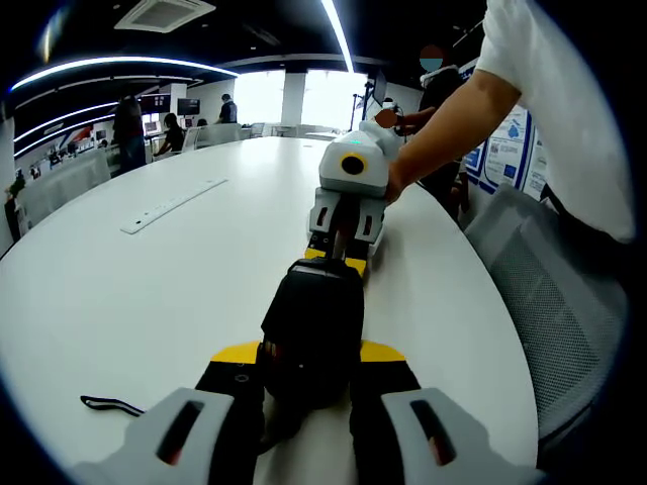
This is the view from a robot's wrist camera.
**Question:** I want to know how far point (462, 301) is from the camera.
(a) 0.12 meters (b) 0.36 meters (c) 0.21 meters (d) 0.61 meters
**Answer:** (c) 0.21 meters

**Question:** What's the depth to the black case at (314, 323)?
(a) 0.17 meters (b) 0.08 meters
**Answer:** (b) 0.08 meters

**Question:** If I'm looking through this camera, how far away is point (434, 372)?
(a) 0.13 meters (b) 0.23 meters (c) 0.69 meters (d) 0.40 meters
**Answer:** (a) 0.13 meters

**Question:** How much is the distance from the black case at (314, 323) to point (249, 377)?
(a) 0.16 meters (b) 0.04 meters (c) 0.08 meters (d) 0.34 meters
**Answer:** (b) 0.04 meters

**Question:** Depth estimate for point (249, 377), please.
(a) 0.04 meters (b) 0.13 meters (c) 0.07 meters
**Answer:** (c) 0.07 meters

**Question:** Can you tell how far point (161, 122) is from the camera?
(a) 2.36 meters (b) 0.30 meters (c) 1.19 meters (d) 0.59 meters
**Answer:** (a) 2.36 meters

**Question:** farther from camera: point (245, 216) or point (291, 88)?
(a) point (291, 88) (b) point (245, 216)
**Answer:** (a) point (291, 88)

